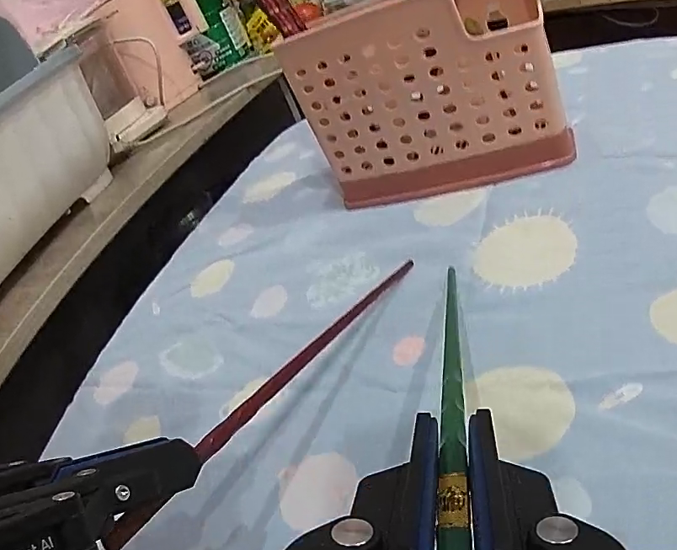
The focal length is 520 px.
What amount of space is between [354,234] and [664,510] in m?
0.28

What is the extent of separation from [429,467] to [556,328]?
163 mm

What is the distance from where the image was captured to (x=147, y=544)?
0.795 feet

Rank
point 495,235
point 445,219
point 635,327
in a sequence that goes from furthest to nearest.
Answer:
point 445,219, point 495,235, point 635,327

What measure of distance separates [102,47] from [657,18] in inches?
35.78

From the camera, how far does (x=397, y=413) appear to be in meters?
0.24

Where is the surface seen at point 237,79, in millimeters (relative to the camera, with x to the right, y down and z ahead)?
(-173, -311, 795)

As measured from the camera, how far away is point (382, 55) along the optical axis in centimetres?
32.3

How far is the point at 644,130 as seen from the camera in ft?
1.07

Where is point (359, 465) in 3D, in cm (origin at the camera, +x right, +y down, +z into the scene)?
(0.7, 8.5, 22.5)

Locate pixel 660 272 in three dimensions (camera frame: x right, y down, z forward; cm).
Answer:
(15.9, -0.3, 22.5)

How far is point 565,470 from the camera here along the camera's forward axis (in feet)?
0.58

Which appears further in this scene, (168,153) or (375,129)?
(168,153)

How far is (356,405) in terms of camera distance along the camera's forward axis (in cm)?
25.5

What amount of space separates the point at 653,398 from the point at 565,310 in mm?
70

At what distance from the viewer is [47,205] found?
0.52 metres

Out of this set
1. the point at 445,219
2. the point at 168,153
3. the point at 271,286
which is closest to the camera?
the point at 445,219

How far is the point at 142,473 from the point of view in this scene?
0.534ft

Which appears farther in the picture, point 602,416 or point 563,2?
point 563,2

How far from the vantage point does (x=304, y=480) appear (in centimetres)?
23.2

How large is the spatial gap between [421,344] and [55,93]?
51.0 cm

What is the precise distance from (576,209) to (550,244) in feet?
0.12
